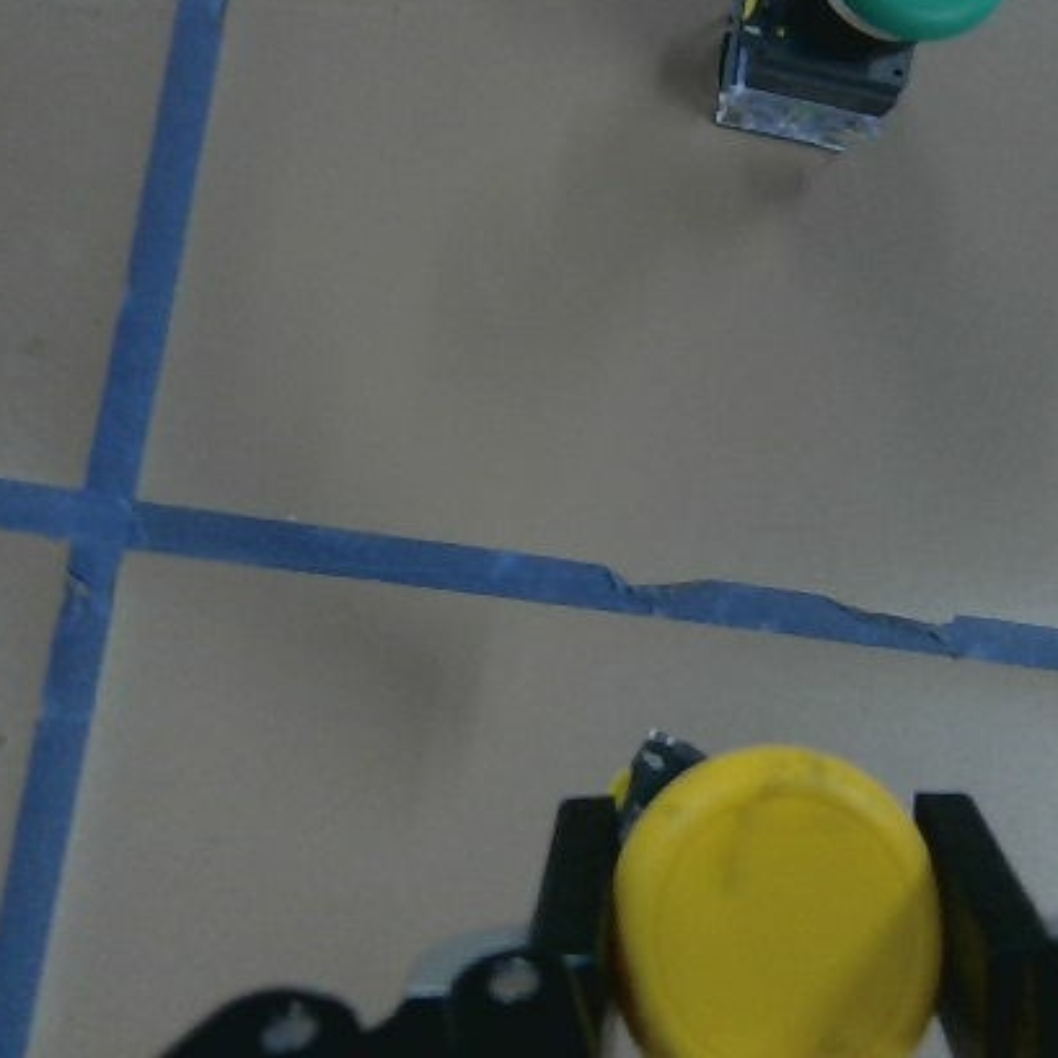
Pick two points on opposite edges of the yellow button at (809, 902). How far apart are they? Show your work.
Real span ≈ 3.6 cm
Endpoints: (616, 902), (935, 902)
Span in pixels = 935 - 616 = 319 px
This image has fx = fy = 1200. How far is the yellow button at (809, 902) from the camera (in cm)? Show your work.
Depth = focal length × real span / span in pixels = 1200 × 3.6 / 319 = 13.5 cm
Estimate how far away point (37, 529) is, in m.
0.239
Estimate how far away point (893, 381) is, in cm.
28.2
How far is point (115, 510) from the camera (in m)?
0.243
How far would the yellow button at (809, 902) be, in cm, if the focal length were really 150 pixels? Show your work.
Depth = focal length × real span / span in pixels = 150 × 3.6 / 319 = 1.7 cm
